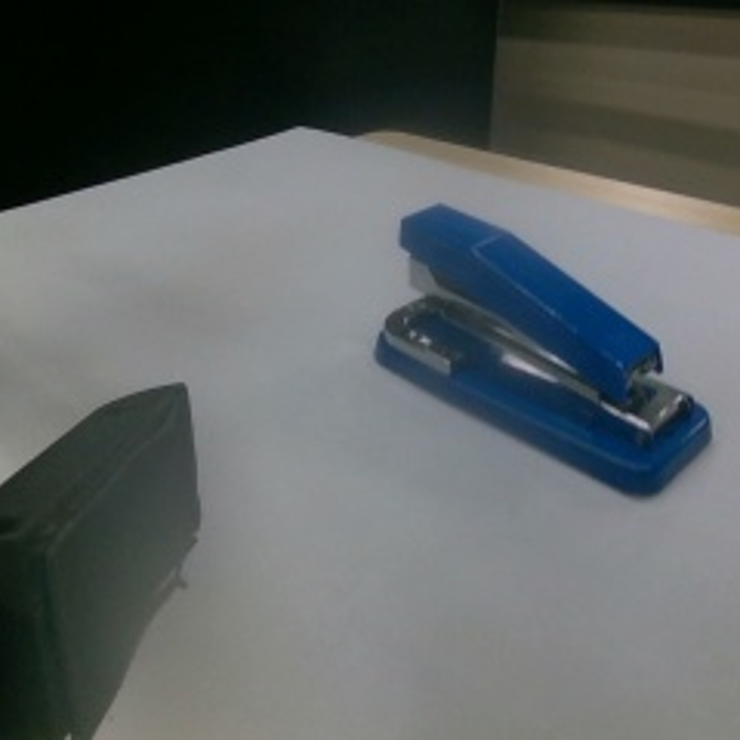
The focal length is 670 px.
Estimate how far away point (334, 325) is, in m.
0.31
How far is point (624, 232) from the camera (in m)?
0.39
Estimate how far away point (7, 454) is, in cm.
24.8
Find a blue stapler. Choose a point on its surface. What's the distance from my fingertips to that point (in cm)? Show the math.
Where the fingertips would meet: pixel (477, 408), depth ≈ 11.2 cm
Blue stapler: pixel (510, 343), depth ≈ 24.9 cm
Forward = object depth − fingertip depth = 24.9 − 11.2 = 13.7 cm
Right of the fingertips ≈ 2.3 cm
Down from the fingertips ≈ -1.6 cm
Distance = √(forward² + right² + down²) = √(13.7² + 2.3² + (-1.6)²) = 14.0 cm
